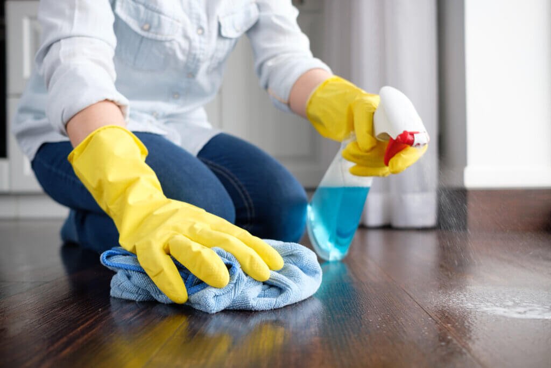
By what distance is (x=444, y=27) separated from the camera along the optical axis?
176 cm

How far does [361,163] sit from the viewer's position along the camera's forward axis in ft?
2.88

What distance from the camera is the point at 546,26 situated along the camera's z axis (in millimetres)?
1542

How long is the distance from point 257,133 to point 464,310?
1644mm

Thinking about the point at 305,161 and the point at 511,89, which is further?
the point at 305,161

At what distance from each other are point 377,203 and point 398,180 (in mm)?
109

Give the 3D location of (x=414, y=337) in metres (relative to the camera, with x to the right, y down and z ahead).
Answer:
(0.13, 0.14, 0.52)

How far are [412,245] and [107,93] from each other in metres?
0.79

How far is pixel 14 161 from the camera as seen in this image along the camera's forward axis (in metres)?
2.21

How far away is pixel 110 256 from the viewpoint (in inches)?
27.3

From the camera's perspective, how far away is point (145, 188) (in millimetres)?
735

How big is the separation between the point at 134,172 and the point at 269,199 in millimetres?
427

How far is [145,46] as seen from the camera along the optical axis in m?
1.06

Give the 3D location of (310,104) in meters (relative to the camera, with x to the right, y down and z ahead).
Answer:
(0.06, -0.15, 1.03)

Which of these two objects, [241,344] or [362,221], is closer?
[241,344]

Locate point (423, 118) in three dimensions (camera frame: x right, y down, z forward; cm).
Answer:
(46, -20, 170)

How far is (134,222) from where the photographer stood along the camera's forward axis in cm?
70

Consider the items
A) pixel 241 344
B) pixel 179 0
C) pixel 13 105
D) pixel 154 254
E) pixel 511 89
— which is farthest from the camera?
pixel 13 105

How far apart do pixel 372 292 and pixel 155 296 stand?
28 cm

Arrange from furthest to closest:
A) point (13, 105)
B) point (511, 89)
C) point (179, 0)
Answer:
point (13, 105)
point (511, 89)
point (179, 0)

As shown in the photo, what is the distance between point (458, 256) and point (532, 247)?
9.2 inches

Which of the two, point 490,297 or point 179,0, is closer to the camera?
point 490,297

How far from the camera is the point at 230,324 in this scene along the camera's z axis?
1.88 ft
